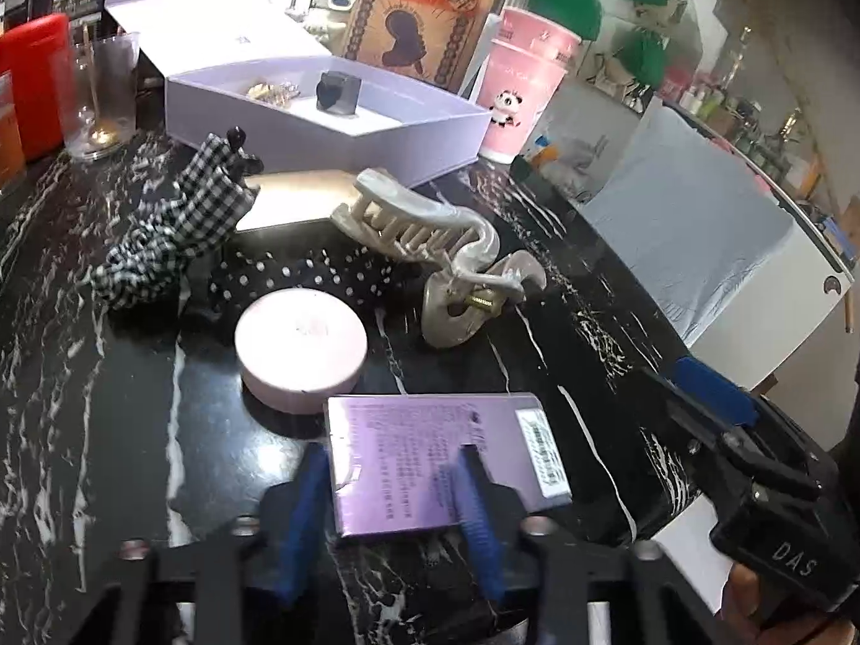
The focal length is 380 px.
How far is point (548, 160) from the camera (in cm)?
174.4
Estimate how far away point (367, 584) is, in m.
0.109
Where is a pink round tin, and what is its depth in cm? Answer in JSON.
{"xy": [300, 358], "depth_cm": 13.2}
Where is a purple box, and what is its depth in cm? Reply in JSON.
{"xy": [438, 457], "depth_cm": 12.6}
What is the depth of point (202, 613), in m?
0.050
